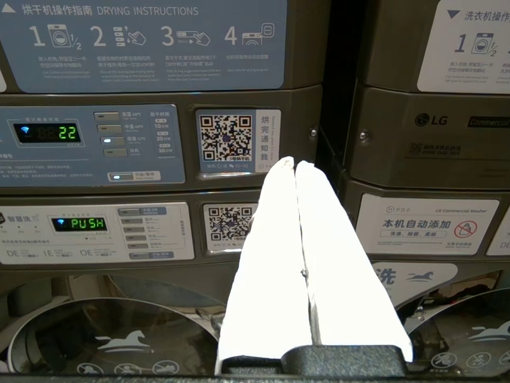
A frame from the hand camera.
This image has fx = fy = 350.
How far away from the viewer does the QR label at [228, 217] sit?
0.497 meters
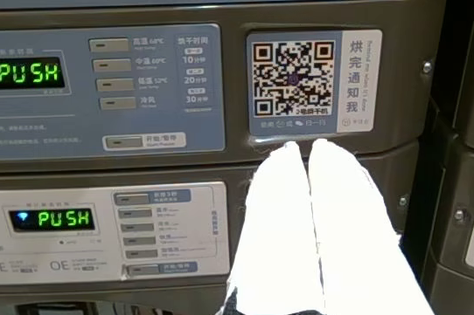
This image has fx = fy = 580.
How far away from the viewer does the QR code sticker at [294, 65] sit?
0.430 meters
